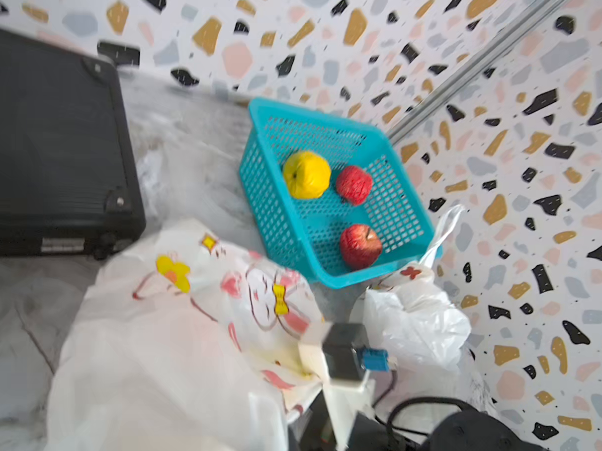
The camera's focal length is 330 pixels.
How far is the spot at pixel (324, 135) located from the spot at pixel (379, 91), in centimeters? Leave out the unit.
24.5
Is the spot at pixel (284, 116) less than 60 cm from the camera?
yes
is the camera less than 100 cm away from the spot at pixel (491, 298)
yes
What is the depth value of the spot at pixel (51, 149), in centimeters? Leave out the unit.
28.4
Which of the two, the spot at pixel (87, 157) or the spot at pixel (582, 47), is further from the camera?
spot at pixel (582, 47)
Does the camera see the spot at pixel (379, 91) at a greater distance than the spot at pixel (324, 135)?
yes
